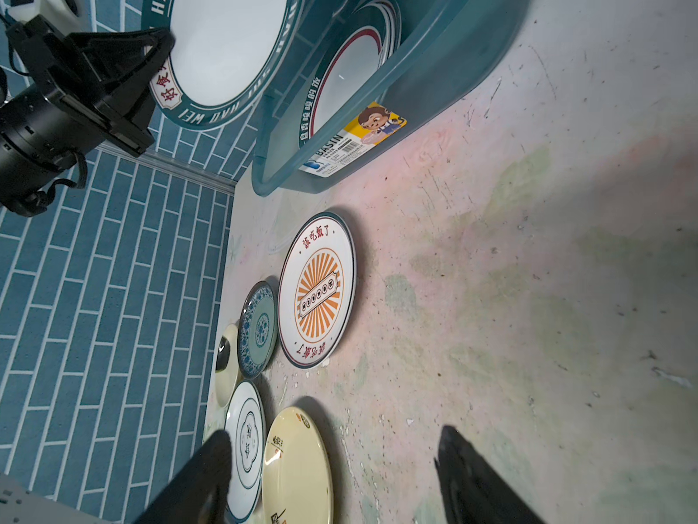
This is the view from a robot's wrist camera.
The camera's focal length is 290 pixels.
Input: gripper right or left of the sticker at <378, 122>?
Output: left
Input: Depth from the camera, the sticker at <378, 122> as reference: is the white plate at <317, 286> closer or farther?
Output: farther
Input: Direction in the image for moving the white plate at <317, 286> to the sticker at <378, 122>? Answer up or down.
Output: up
Input: Looking at the picture, are the fingertips to the right or to the left of the white plate at <317, 286>?
Output: right
